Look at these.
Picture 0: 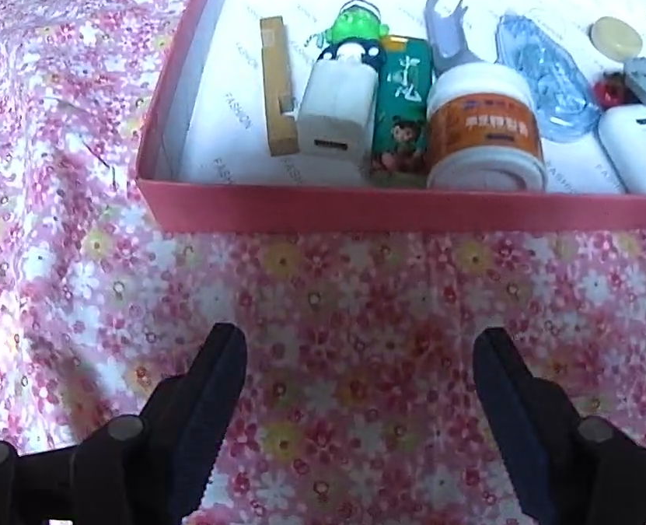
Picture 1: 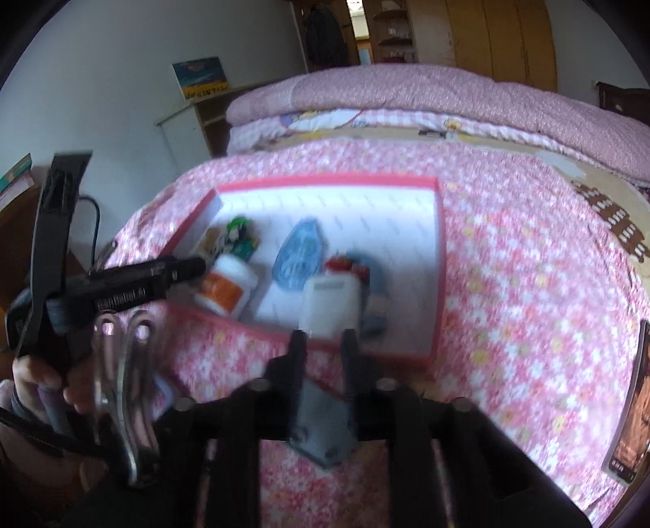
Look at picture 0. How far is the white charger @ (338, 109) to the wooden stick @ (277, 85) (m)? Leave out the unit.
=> 0.038
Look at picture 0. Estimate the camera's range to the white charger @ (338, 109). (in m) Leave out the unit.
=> 0.159
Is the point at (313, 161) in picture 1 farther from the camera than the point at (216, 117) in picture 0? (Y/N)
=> Y.
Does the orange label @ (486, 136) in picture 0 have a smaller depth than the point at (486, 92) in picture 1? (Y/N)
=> Y.
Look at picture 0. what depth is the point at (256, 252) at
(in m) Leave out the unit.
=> 0.163
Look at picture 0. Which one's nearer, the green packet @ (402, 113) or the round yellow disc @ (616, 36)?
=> green packet
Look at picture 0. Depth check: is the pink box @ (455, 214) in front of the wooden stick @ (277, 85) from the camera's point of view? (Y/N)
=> Y.
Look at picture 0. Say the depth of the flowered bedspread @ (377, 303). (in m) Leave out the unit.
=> 0.155
